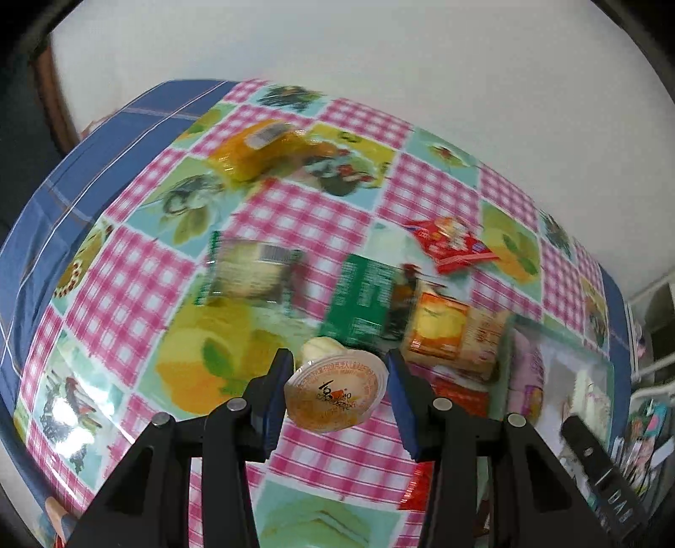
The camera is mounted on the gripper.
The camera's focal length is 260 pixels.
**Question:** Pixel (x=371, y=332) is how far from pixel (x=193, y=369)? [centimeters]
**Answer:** 13.6

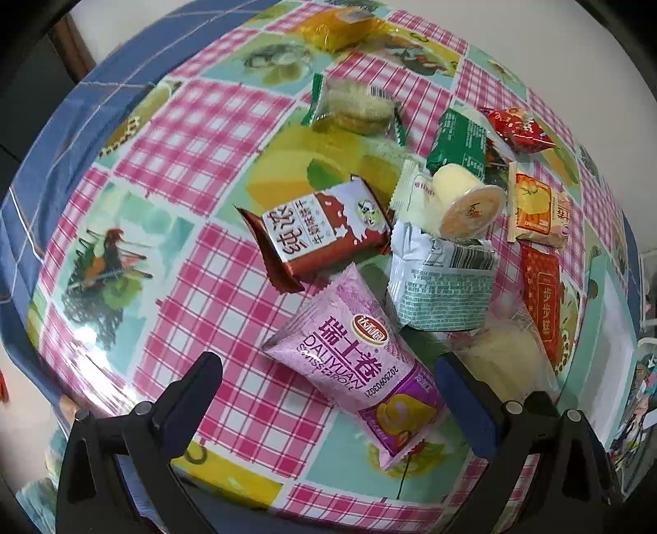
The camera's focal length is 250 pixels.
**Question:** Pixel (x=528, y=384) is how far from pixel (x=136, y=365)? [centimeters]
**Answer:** 25.5

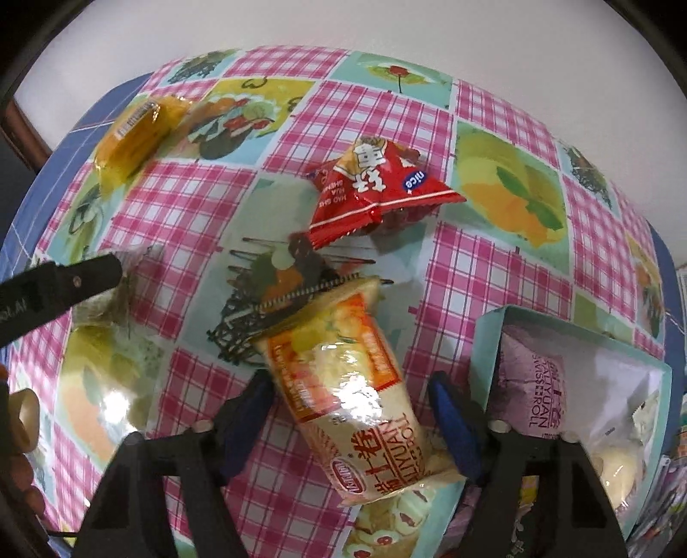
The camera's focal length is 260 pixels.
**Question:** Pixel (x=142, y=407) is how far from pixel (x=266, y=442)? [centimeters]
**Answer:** 8.2

